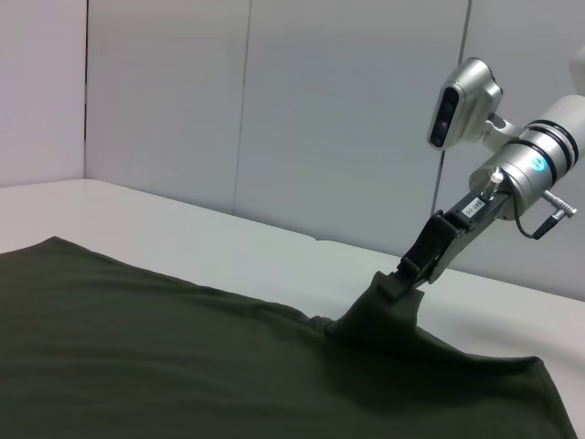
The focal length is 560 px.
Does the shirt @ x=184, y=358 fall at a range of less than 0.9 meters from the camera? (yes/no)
Yes

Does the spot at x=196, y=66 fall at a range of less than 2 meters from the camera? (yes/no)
Yes

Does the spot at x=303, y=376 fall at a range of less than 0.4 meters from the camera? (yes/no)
No

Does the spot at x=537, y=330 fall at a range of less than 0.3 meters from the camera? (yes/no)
No

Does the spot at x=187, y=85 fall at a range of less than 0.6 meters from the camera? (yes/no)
No

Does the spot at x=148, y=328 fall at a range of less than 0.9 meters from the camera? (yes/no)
Yes

